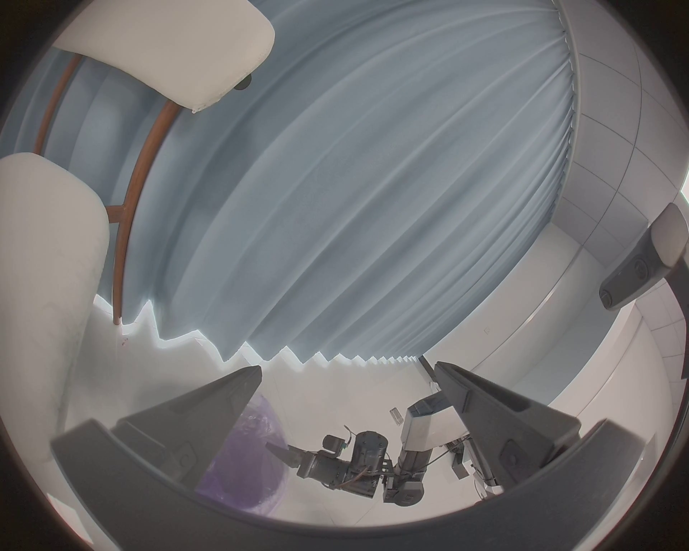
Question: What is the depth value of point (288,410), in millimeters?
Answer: 603mm.

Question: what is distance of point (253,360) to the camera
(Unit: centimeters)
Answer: I'd estimate 67.2cm.

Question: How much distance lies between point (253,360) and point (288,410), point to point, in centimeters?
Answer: It comes to 24.3cm.

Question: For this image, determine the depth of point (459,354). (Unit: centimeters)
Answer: About 199.0cm.

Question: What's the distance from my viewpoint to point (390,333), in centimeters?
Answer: It's about 115.0cm away.

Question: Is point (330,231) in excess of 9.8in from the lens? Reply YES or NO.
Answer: YES

